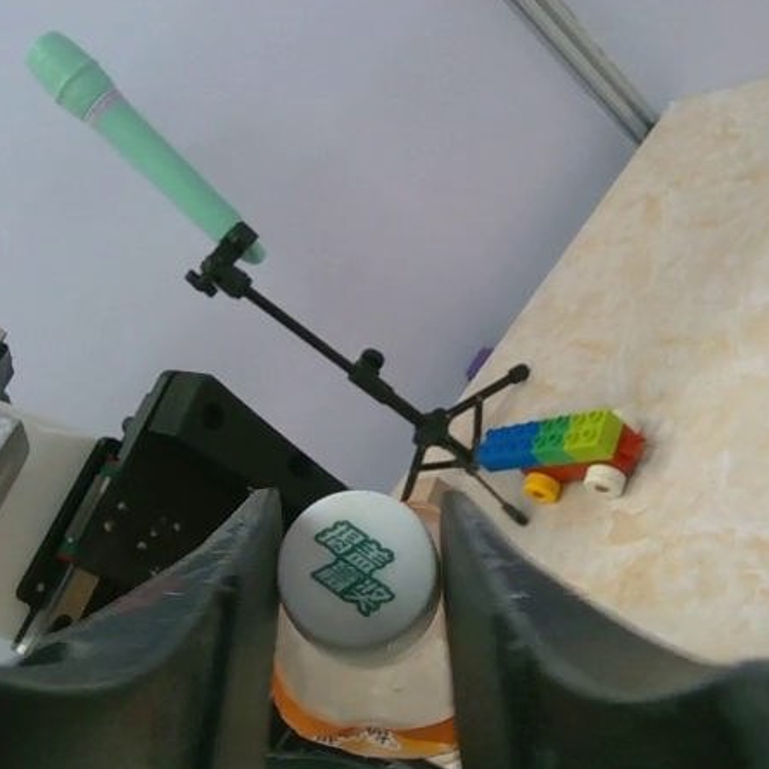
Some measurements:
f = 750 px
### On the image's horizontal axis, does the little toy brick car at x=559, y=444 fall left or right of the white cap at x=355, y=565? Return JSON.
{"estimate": "right"}

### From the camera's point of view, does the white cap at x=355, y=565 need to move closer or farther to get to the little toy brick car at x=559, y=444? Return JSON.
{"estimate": "farther"}

